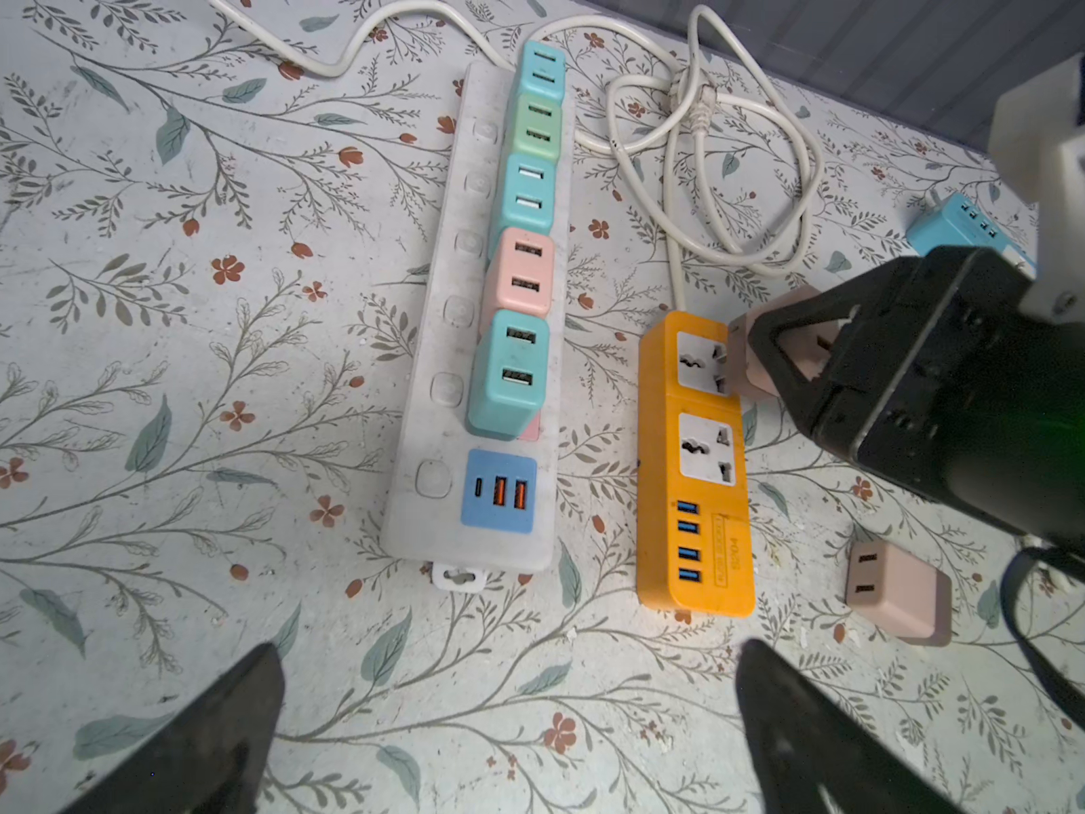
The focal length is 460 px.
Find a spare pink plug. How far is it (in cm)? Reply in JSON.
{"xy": [900, 592], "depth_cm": 25.6}
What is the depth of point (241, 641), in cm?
19.4
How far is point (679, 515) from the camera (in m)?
0.23
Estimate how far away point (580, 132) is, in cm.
34.6
